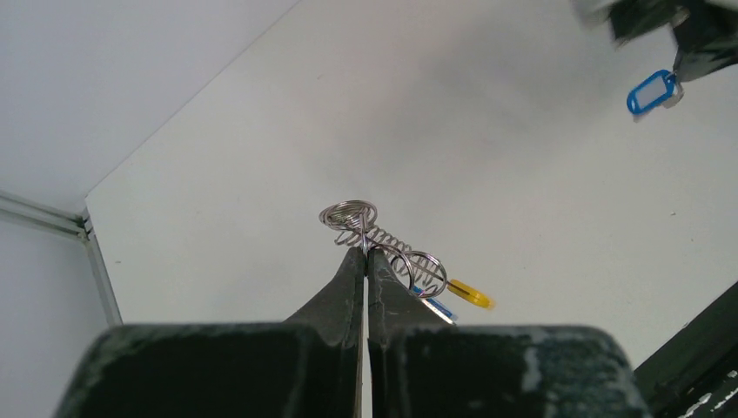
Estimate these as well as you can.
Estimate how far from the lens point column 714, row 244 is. 0.331 m
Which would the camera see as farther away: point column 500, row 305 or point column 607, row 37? Point column 607, row 37
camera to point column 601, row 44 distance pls 0.435 m
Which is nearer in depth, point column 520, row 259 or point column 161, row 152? Point column 520, row 259
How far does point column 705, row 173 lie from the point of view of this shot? 0.353 m
